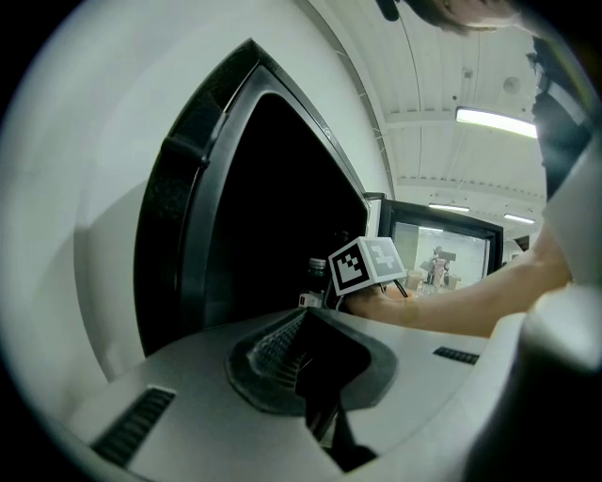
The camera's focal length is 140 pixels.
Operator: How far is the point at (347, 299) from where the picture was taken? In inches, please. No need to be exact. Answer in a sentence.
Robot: The camera is separated from the point at (347, 299) by 7 inches.
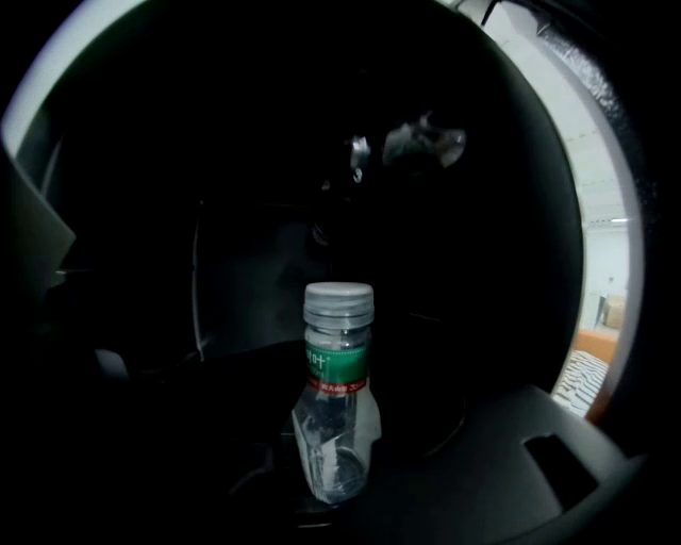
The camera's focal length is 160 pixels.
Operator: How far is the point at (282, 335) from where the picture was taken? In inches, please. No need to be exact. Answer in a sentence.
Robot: The camera is separated from the point at (282, 335) by 11 inches.
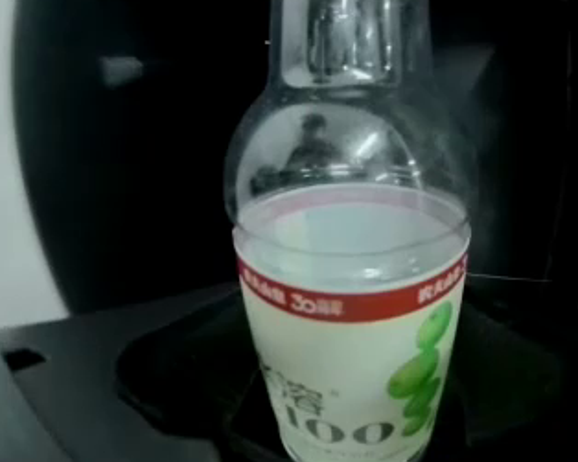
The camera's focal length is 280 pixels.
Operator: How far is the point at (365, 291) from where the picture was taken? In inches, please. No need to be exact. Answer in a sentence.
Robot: The camera is separated from the point at (365, 291) by 2 inches.
